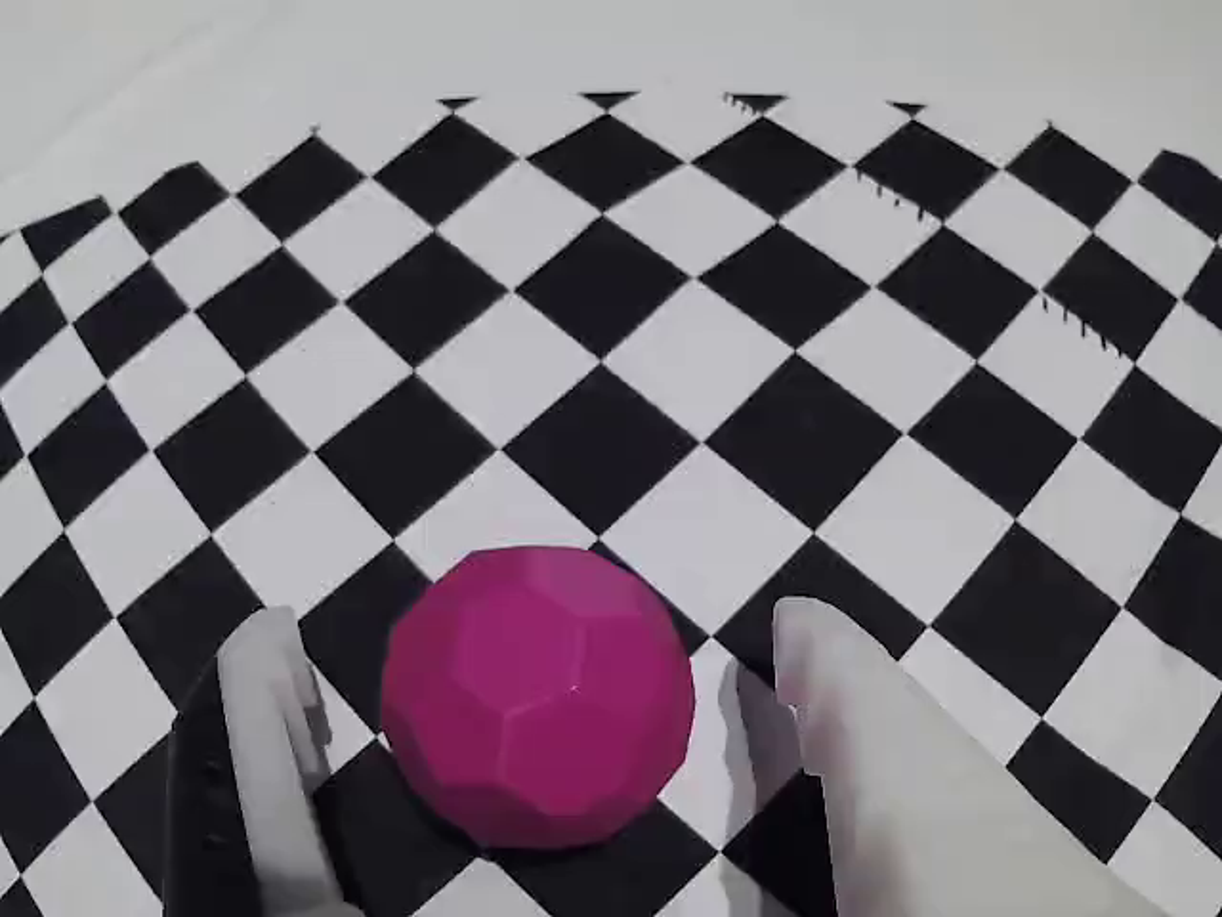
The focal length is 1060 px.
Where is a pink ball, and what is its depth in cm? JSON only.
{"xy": [541, 698], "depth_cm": 9.5}
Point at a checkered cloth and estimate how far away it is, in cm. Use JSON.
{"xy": [881, 362], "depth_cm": 15.4}
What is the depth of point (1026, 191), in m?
0.17
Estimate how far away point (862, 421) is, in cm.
14.8
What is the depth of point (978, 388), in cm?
15.1
